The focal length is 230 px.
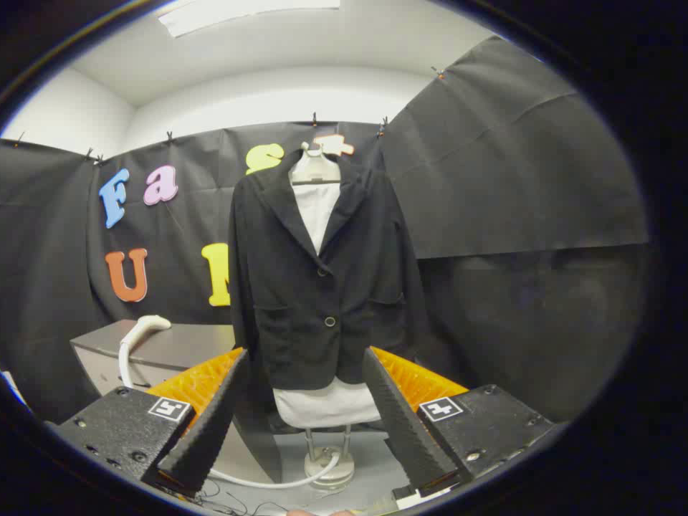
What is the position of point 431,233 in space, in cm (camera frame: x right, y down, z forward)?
(33.1, -10.6, 81.8)

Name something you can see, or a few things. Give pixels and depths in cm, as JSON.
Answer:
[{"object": "white padded stand", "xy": [325, 404], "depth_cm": 45.2}, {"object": "grey box", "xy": [168, 347], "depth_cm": 41.2}, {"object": "black jacket", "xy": [319, 279], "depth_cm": 49.5}]

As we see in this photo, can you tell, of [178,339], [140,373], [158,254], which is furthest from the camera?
[158,254]

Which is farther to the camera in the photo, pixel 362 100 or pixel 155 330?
pixel 362 100

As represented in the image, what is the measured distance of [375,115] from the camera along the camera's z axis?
3.643 feet

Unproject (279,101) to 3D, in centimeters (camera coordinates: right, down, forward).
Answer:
(-31.6, -102.9, 97.5)

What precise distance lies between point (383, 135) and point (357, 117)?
220mm

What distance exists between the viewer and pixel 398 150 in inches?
37.37

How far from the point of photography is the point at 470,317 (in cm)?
63.1

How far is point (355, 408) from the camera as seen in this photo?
1.519ft

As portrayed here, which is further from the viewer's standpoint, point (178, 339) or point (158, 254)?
point (158, 254)

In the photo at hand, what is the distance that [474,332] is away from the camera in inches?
23.91

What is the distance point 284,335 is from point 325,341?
0.304 ft

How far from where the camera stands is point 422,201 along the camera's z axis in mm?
853

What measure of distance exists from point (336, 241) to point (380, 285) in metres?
0.152

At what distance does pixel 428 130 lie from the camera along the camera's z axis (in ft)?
2.300

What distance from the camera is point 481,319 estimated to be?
0.583 meters

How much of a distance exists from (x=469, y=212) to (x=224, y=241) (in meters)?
0.943
